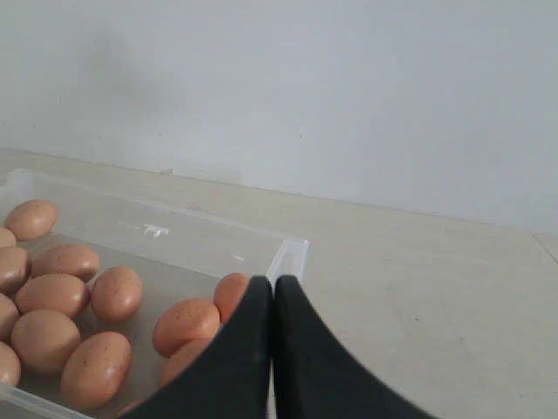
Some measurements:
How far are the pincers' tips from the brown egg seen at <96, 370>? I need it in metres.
Something like 0.240 metres.
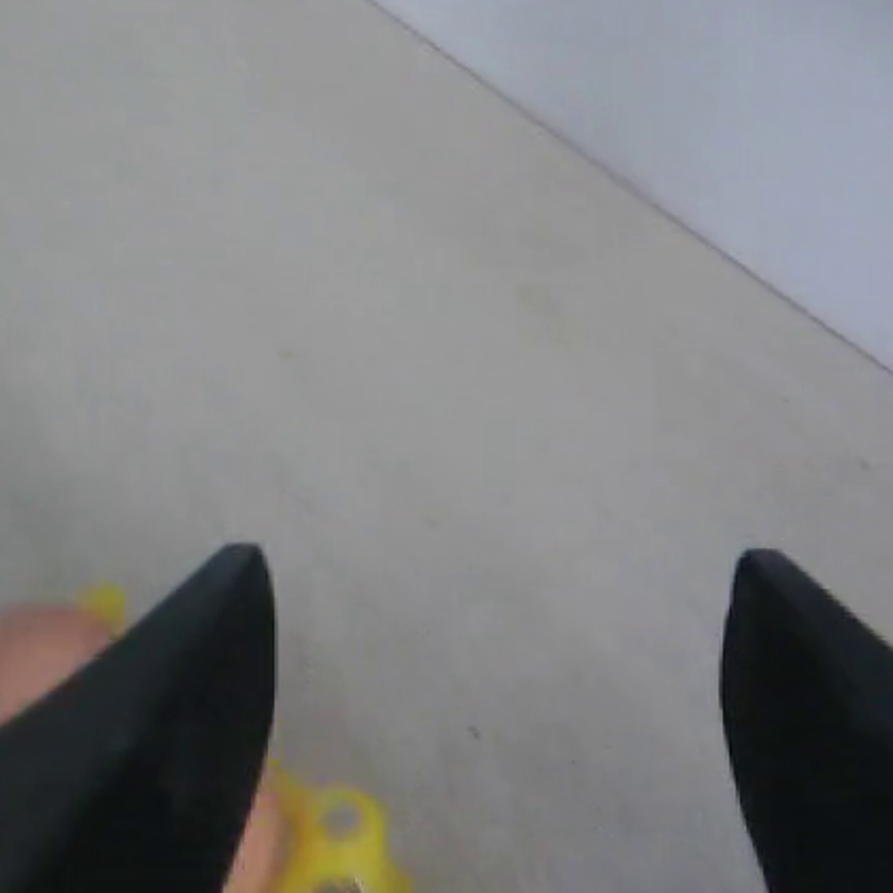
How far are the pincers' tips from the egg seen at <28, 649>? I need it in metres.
Something like 0.159 metres.
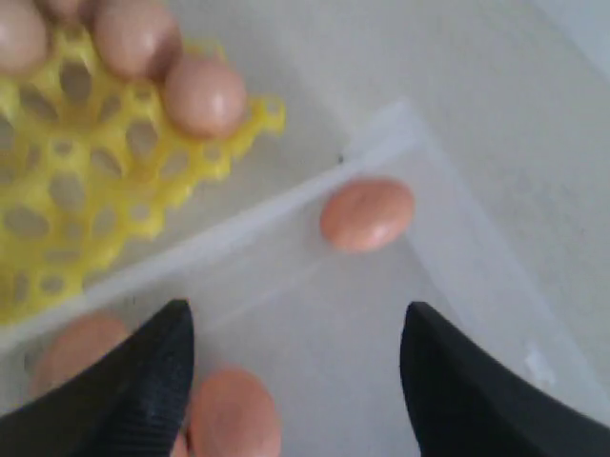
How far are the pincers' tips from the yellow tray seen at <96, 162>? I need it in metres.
Something like 0.171 metres.
